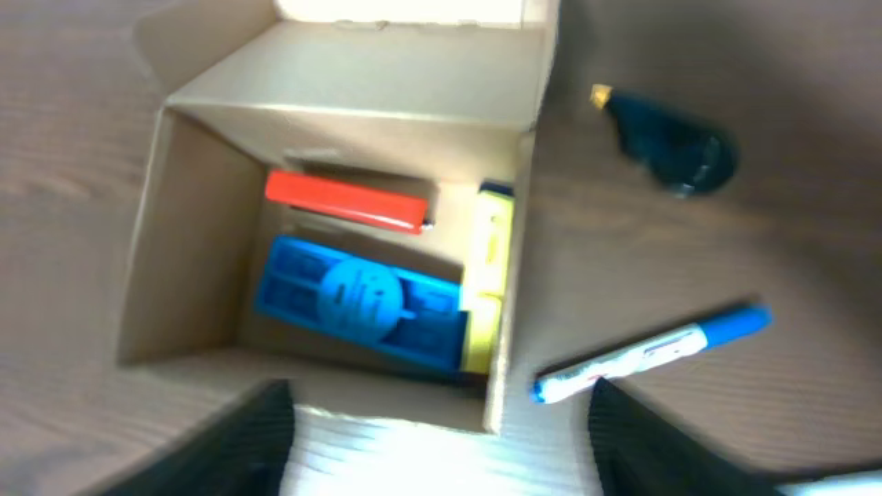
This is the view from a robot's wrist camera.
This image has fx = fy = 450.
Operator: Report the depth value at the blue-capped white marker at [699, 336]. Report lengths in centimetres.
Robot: Its depth is about 25.4cm.
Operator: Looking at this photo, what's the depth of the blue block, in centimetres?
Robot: Roughly 27.1cm from the viewpoint.
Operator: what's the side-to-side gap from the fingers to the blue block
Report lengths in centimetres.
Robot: Close to 3.3cm left.
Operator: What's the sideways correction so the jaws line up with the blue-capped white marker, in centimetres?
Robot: 14.9cm right, more or less.
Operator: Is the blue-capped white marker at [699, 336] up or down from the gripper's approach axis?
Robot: You'd move down.
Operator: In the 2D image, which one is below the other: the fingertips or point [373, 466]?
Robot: Point [373, 466] appears below the fingertips in the 2D image.
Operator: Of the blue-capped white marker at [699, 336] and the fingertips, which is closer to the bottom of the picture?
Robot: The fingertips are closer to the bottom edge than the blue-capped white marker at [699, 336].
